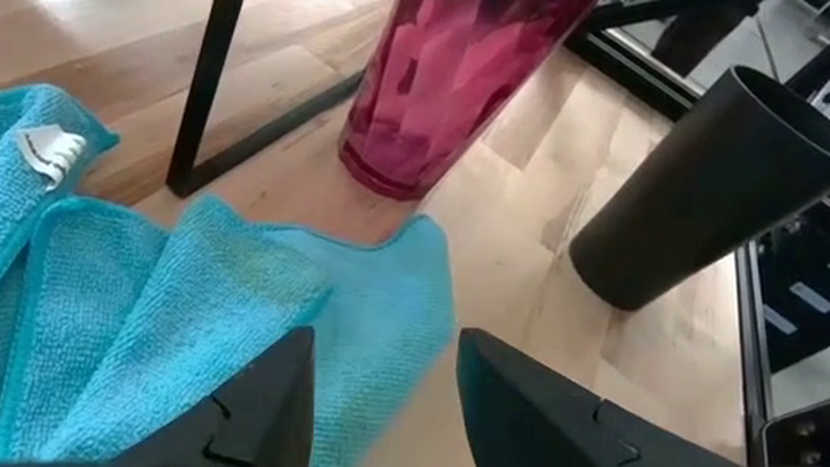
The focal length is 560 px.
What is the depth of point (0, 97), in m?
0.218
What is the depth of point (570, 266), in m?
0.345
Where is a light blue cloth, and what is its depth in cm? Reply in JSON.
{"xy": [19, 325], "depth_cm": 16.9}
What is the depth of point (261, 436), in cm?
6.4
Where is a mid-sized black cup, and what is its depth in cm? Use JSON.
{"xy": [755, 157], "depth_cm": 25.3}
